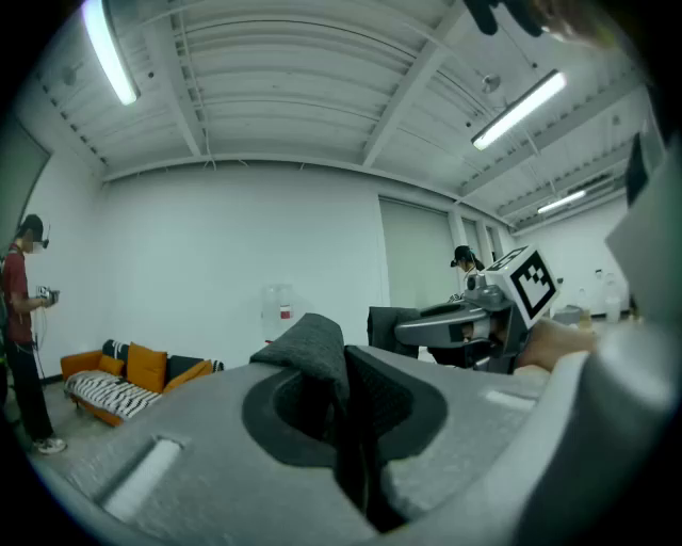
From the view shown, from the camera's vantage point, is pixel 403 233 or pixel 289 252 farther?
pixel 403 233

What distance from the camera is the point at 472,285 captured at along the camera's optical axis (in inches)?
7.10

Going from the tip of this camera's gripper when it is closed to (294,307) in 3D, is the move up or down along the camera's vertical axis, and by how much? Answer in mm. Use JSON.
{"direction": "down", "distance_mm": 285}

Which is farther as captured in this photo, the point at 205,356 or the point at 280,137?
the point at 280,137

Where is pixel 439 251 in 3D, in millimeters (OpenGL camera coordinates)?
(1579, 309, -2324)

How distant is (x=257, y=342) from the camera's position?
1.260 metres

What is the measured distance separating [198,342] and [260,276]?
855mm

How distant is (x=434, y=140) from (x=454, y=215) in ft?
4.942

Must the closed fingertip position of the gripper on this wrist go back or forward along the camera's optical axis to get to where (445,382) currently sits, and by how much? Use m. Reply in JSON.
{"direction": "back", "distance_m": 0.057}

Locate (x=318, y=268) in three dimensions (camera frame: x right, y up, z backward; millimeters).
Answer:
(-216, 22, -1544)

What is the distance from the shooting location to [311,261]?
153.6cm

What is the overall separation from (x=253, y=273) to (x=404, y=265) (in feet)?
5.786

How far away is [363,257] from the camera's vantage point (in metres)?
1.710

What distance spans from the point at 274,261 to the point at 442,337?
1.486 m

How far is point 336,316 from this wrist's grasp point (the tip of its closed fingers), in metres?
1.447

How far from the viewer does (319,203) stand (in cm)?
168.1

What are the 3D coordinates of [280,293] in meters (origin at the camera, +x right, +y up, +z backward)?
(-0.447, -0.175, -1.159)

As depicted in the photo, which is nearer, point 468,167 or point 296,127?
point 296,127

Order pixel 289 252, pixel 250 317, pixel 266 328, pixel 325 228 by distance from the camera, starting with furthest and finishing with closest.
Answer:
1. pixel 325 228
2. pixel 289 252
3. pixel 250 317
4. pixel 266 328

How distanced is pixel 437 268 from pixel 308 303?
6.407ft

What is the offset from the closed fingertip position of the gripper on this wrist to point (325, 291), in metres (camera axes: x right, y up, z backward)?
(-0.150, -0.149, -1.412)

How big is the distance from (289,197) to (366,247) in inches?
39.06

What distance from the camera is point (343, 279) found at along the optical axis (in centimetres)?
159.5

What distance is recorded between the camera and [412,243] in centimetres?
215.4

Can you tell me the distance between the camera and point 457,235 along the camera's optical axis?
244.6 cm

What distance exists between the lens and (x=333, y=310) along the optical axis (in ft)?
4.938

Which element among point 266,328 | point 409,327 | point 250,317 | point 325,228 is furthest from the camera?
point 325,228
